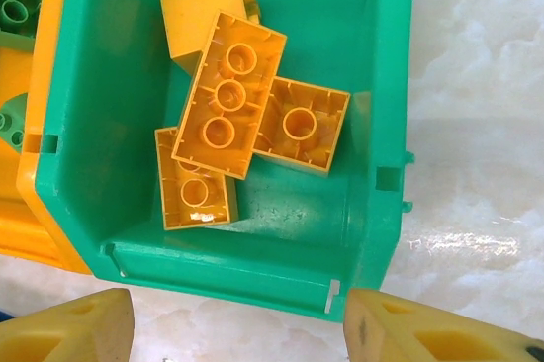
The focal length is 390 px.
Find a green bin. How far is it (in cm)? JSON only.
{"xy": [314, 236], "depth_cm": 18.6}
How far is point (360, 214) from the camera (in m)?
0.13
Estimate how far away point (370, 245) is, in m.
0.11
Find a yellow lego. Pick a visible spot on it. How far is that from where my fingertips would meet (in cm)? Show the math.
Where the fingertips would meet: pixel (239, 308), depth ≈ 9.3 cm
Yellow lego: pixel (303, 117), depth ≈ 15.6 cm
Forward = object depth - fingertip depth = 15.6 - 9.3 = 6.3 cm
Right of the fingertips ≈ 2.6 cm
Down from the fingertips ≈ -5.3 cm
Straight-line distance = sqrt(forward^2 + right^2 + down^2) = sqrt(6.3^2 + 2.6^2 + (-5.3)^2) = 8.6 cm
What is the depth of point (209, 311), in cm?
19.9
